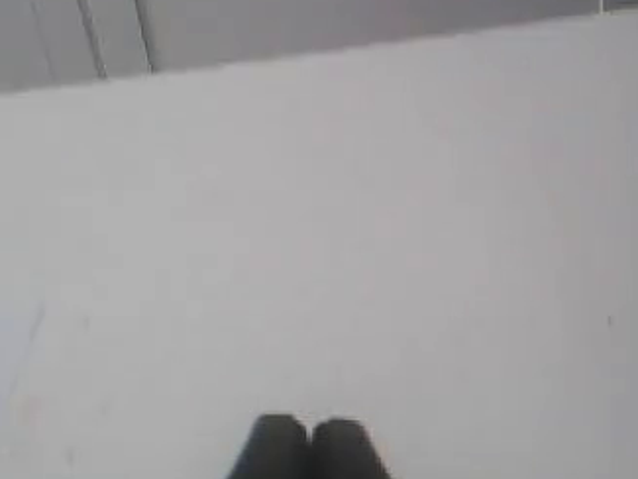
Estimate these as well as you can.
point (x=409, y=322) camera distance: 44 cm
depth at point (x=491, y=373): 41 cm
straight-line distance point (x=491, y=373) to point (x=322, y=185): 19 cm
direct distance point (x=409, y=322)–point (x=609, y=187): 15 cm
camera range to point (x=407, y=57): 70 cm
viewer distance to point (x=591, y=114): 59 cm
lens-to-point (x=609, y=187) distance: 52 cm
